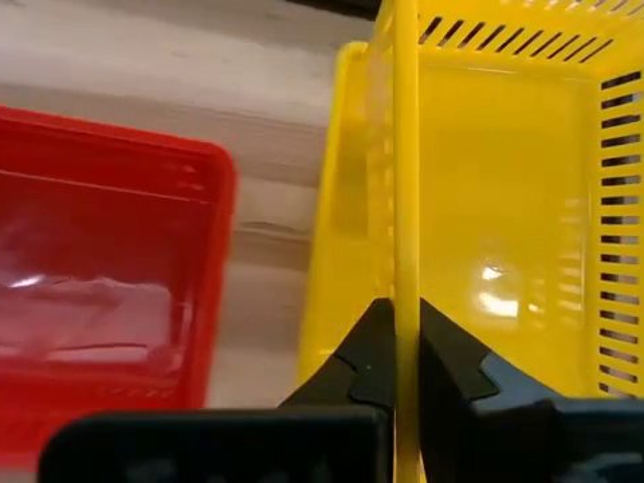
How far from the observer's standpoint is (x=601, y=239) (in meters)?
0.192

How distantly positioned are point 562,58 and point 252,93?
150 mm

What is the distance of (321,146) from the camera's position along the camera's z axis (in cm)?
23.6

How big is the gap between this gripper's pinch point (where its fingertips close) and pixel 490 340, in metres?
0.100

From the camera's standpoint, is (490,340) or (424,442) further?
(490,340)

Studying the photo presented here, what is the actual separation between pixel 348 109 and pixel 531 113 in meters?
0.084

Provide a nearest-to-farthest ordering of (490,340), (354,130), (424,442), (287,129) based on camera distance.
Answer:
(424,442) → (490,340) → (354,130) → (287,129)

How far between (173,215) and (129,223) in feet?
0.069

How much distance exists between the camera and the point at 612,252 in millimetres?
187

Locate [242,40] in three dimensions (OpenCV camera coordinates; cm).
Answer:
(-4.2, -10.6, 23.3)

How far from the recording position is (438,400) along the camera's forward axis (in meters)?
0.071

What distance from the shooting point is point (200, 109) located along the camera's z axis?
22.9cm

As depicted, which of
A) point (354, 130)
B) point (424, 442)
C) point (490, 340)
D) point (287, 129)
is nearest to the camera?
point (424, 442)

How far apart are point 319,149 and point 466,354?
7.06 inches

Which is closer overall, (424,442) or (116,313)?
(424,442)

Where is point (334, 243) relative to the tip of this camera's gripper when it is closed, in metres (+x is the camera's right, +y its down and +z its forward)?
(-0.013, -0.018, 0.109)

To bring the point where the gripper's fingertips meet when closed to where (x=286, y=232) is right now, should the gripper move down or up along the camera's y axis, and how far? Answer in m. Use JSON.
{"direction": "up", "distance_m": 0.023}

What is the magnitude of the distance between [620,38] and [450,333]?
0.545 feet

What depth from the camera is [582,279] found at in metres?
0.196

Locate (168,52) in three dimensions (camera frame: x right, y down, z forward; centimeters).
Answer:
(-7.8, -9.6, 22.8)

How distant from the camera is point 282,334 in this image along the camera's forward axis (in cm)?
23.0

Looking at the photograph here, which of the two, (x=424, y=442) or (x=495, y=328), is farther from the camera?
(x=495, y=328)

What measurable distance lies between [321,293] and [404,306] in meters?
0.134

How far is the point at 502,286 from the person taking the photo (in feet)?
0.619

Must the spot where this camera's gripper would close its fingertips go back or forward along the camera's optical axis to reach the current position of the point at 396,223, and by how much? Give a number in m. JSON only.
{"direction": "back", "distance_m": 0.022}

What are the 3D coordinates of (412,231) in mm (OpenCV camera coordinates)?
(18, -2, 85)

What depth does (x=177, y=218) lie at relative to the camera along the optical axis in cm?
22.5
